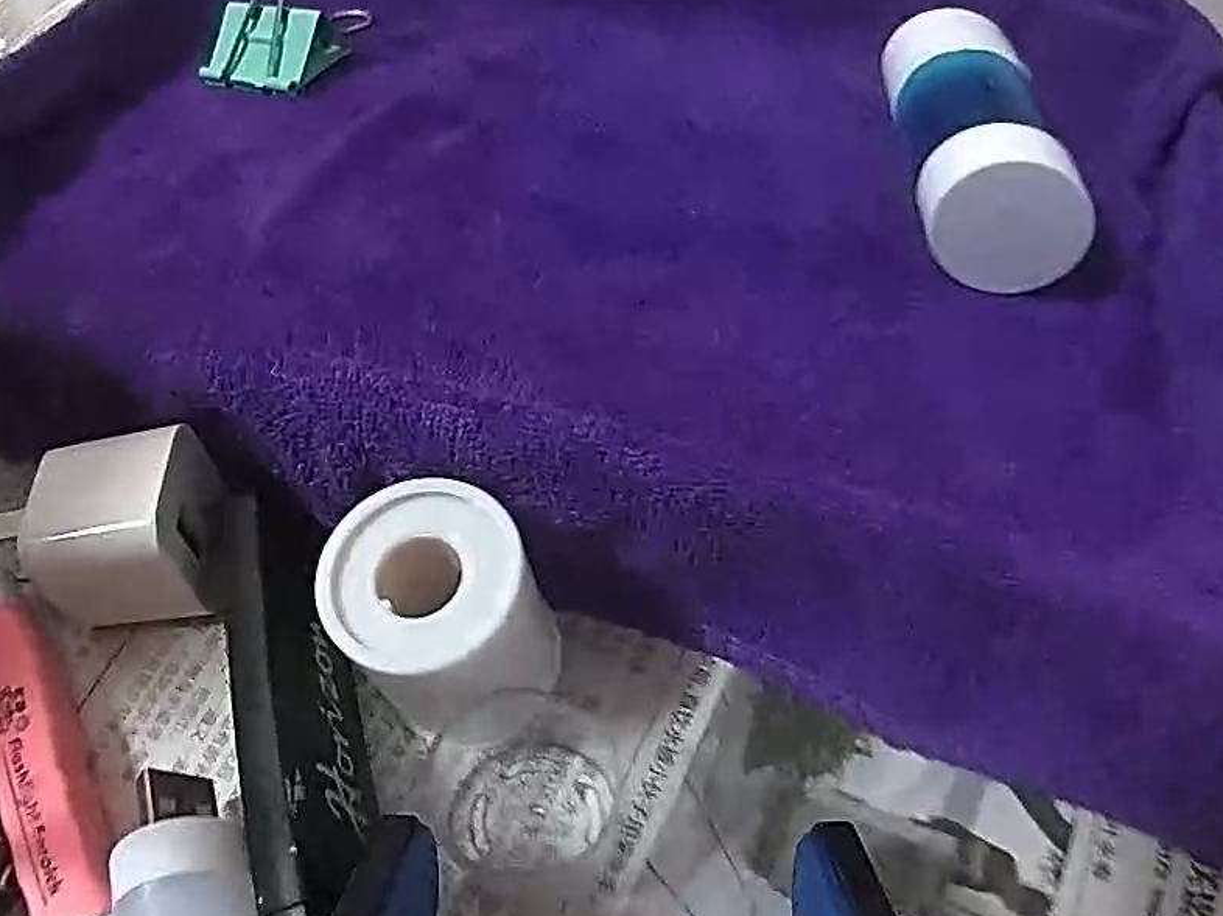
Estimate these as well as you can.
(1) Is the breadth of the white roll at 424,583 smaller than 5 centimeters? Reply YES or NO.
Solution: YES
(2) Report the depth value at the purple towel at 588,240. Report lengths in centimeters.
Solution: 19.6 centimeters
